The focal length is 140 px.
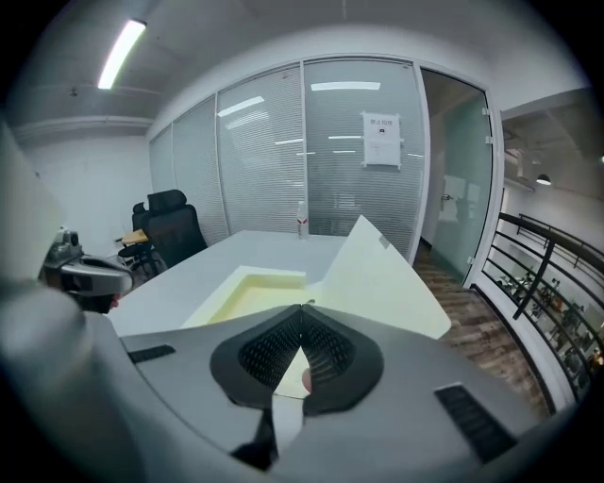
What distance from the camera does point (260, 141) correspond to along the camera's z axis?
4.026 ft

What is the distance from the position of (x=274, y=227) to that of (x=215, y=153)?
115.4cm

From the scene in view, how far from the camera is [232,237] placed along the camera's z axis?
0.910 metres

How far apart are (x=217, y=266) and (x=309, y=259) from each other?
1.328 feet

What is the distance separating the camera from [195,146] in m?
1.407

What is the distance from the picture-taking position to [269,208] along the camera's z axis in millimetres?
1452

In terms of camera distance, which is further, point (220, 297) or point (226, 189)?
point (226, 189)

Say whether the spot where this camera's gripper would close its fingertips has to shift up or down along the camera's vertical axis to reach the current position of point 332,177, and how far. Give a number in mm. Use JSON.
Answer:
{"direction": "up", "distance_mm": 587}

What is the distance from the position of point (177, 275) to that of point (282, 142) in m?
1.310

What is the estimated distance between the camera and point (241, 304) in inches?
14.58

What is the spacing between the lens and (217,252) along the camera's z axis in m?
0.696

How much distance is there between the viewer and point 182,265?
55.7 centimetres

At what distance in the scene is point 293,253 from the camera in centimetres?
67.4

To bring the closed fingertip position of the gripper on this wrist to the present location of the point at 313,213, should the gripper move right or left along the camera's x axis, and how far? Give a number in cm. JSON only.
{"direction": "right", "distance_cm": 10.3}

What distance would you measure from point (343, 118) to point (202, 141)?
167.6 centimetres

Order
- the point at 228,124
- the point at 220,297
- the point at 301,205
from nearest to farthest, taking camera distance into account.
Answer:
the point at 220,297 < the point at 301,205 < the point at 228,124

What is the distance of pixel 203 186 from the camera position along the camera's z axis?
1570 millimetres

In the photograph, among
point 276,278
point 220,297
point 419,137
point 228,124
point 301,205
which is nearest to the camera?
point 220,297

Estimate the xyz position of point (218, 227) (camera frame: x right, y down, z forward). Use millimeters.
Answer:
(-1136, -131, 1722)

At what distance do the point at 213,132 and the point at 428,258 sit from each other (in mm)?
3443

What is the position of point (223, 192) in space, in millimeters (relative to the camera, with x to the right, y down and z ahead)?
(-972, -540, 1536)

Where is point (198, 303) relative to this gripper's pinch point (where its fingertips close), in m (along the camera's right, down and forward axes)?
(-0.318, 0.150, 0.251)

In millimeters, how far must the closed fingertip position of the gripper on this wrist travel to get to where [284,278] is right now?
332

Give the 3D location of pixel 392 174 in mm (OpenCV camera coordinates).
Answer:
(755, -538, 1045)

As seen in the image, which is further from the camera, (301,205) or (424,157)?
(424,157)

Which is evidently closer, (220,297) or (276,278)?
(220,297)

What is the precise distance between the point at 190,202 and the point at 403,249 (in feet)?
9.071
